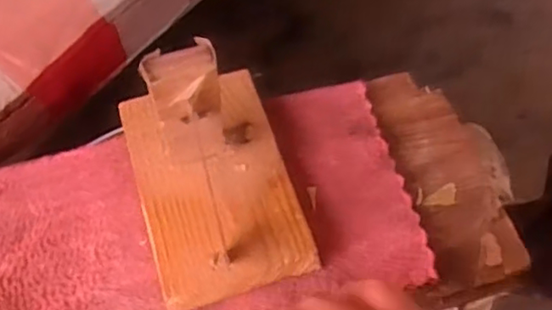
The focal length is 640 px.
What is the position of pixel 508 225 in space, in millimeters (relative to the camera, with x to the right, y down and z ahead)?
(140, 43, 386)

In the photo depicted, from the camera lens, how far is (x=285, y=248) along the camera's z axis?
364 millimetres

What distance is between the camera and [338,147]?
0.412 m

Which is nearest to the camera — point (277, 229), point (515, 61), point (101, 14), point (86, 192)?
point (277, 229)

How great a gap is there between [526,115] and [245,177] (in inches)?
22.26

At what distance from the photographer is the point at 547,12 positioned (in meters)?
0.914

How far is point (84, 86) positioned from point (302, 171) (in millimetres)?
189

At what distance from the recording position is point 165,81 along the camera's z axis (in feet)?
0.977

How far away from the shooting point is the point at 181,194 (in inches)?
15.12

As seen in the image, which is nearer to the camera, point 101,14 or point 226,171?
point 226,171

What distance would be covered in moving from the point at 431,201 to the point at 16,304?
0.256m

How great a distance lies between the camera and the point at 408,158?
0.414 metres

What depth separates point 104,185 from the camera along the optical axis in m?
0.409

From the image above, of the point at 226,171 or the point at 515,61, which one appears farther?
the point at 515,61

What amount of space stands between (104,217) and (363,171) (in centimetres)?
16.5

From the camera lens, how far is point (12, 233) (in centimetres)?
39.4

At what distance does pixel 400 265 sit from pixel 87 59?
0.267m

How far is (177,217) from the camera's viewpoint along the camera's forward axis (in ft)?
1.236

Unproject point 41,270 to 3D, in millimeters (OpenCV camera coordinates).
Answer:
(-140, 69, 380)

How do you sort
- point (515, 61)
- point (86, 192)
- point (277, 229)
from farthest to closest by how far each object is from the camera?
point (515, 61), point (86, 192), point (277, 229)

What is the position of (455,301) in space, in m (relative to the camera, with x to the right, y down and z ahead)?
(0.105, 0.085, 0.373)

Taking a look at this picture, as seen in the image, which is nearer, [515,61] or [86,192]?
[86,192]

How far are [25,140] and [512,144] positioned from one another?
59.3 centimetres
